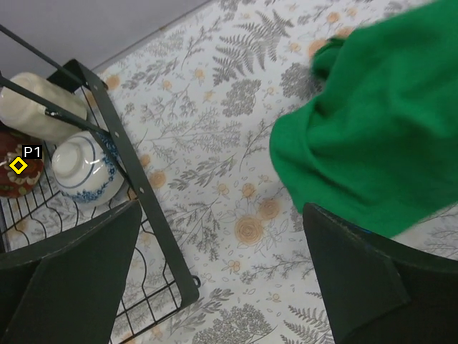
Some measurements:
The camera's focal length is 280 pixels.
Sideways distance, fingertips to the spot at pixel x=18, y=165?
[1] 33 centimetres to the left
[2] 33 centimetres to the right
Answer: 1
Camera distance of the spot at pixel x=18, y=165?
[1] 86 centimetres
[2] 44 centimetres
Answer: 2
